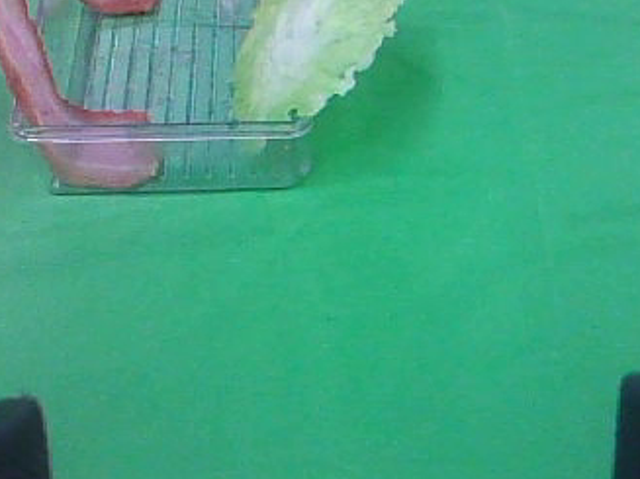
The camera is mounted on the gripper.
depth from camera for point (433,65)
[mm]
510 mm.
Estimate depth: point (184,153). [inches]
17.4 in.
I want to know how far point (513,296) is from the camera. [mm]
422 mm.
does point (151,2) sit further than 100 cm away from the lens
No.
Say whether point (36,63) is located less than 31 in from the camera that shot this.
Yes.
